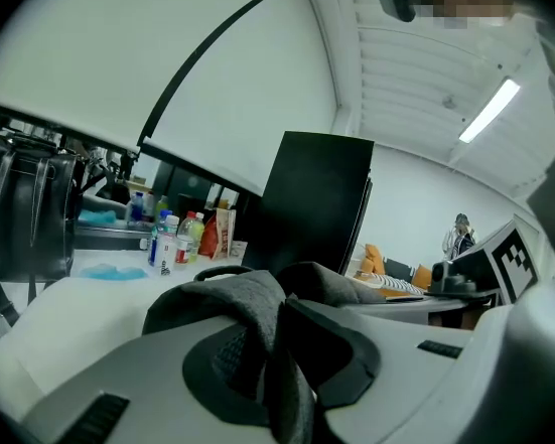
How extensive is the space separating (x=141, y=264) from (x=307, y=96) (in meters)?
1.554

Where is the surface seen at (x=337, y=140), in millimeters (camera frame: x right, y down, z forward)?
(211, -290, 481)

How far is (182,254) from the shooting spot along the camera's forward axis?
1.610ft

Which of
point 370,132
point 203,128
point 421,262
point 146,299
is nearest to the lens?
point 146,299

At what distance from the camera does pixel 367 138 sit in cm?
246.5

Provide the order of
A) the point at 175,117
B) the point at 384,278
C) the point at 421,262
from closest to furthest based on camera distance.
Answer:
the point at 175,117, the point at 384,278, the point at 421,262

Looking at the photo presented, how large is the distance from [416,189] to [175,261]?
340.3cm

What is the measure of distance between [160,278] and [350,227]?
24.19 inches

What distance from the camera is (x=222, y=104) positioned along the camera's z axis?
0.525 metres

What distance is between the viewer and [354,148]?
0.457 meters

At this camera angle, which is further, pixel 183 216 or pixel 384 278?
pixel 384 278

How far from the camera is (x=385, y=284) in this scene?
1.713 meters

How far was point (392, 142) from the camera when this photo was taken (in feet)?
7.508

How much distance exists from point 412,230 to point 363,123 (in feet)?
7.032

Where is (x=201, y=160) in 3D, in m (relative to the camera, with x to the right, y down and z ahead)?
(-0.300, -0.246, 0.551)

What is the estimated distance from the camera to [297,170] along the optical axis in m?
0.529

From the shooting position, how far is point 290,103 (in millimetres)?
915

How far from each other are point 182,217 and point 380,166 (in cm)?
310.3

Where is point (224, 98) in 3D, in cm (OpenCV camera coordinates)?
(-22.4, -51.7, 51.9)

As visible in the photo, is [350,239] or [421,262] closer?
[350,239]

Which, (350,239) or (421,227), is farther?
(421,227)

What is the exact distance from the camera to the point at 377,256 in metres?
2.092

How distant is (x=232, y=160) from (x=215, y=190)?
2.315 ft
